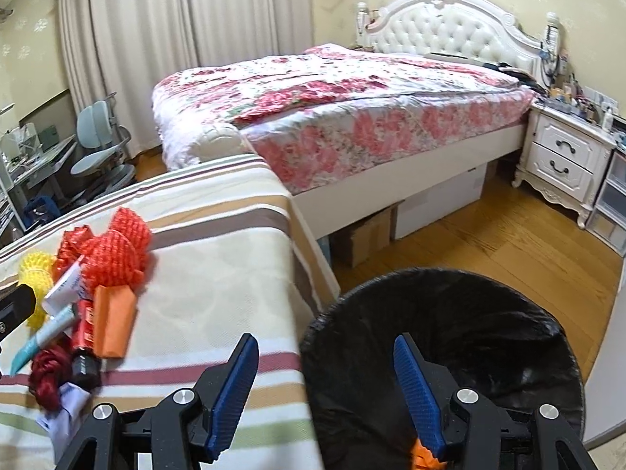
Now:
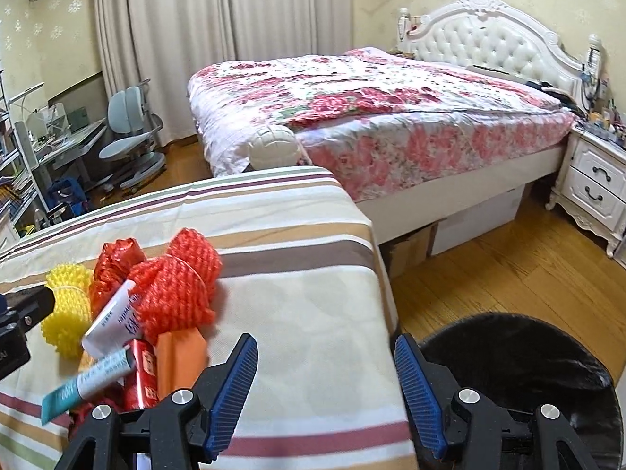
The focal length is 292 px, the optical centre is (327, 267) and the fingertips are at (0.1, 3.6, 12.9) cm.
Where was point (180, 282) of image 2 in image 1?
[113, 247]
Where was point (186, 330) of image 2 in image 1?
[119, 286]
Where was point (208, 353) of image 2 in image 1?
[136, 306]
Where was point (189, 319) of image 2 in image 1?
[120, 277]
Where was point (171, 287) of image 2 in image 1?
[107, 251]
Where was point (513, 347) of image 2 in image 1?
[450, 305]
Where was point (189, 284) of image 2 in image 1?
[120, 248]
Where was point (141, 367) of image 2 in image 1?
[84, 318]
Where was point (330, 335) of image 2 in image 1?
[232, 282]
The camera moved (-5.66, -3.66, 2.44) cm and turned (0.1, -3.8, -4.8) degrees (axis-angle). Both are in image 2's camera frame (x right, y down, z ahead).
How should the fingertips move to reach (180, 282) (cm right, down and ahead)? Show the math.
Same point in image 1: (113, 247)
Lens distortion: too large to triangulate
Estimated depth: about 16.0 cm
Right of the camera: about -8.8 cm
Down from the camera: about 0.9 cm
Offset = (right, down, depth) - fingertips = (-8.8, 0.9, 16.0) - (0.1, 3.6, 12.9) = (-8.9, -2.7, 3.1) cm
Between the fingers? no
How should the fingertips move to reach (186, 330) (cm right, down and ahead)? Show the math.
Same point in image 1: (119, 286)
Lens distortion: too large to triangulate
Estimated depth: about 15.9 cm
Right of the camera: about -8.5 cm
Down from the camera: about 3.8 cm
Offset = (right, down, depth) - fingertips = (-8.5, 3.8, 15.9) - (0.1, 3.6, 12.9) = (-8.6, 0.2, 3.0) cm
Between the fingers? no
